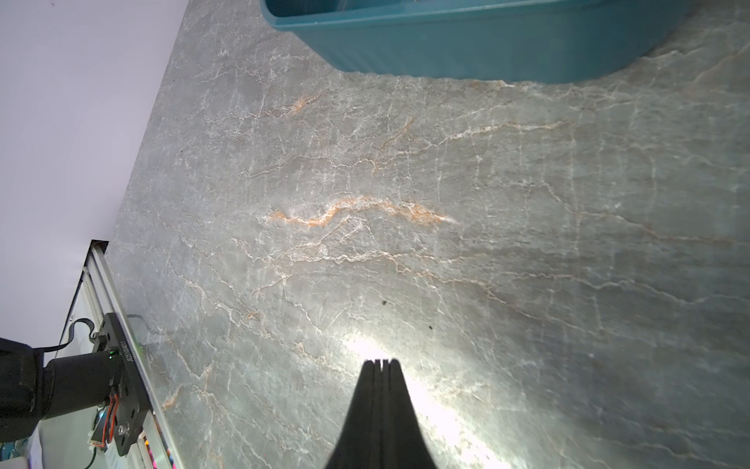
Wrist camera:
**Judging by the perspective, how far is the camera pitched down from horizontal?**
57°.

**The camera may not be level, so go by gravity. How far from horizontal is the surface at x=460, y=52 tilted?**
80°.

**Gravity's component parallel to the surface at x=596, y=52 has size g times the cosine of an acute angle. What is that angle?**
10°.

